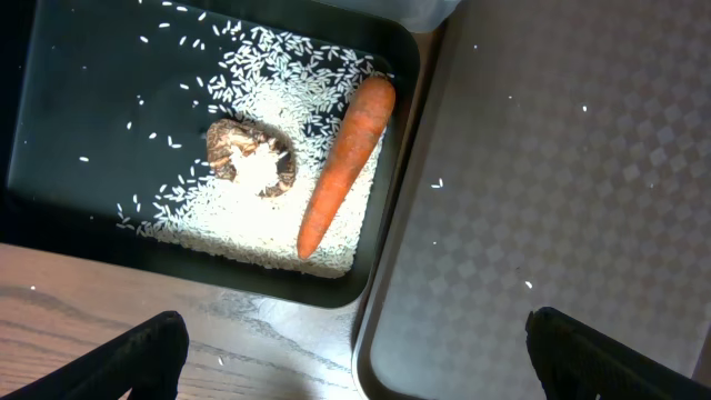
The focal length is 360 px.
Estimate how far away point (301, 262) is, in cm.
26.6
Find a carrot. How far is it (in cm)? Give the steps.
Position in the image: (371, 106)
Edge pixels: (302, 258), (383, 79)
Size in pixels = sqrt((383 - 302)**2 + (258 - 79)**2) = 196 px
Physical size ~ 13.2 cm
Distance from the camera = focal length * physical size / size in pixels = 360 * 13.2 / 196 = 24.2 cm
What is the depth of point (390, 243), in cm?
26.8
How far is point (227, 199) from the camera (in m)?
0.259
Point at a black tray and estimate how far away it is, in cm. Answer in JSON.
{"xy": [58, 211], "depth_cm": 25.4}
